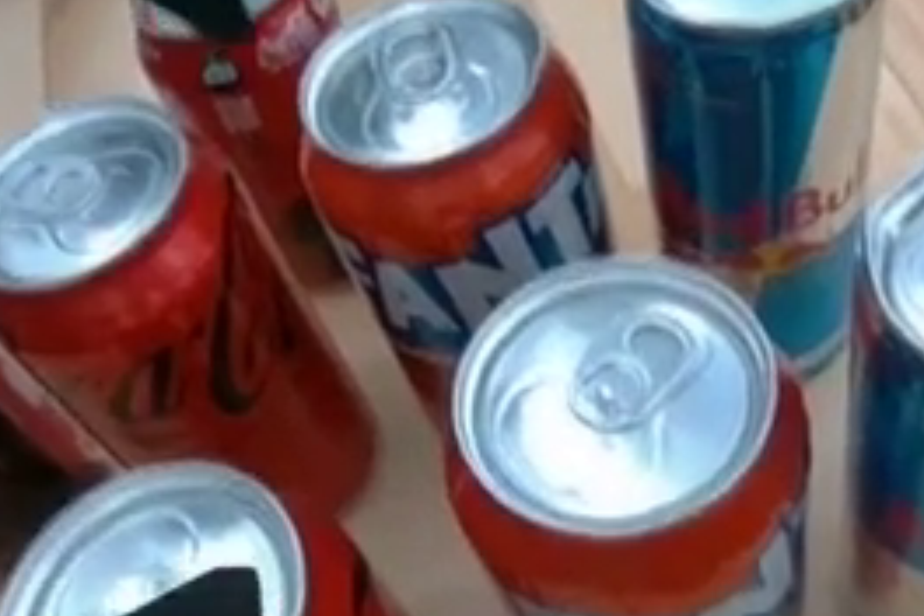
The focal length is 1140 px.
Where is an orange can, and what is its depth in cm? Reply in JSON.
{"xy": [446, 117], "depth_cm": 23.7}
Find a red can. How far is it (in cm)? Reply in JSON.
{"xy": [134, 295], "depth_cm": 23.7}
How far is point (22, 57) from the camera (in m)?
0.56
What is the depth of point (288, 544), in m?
0.19
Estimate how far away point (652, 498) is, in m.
0.18
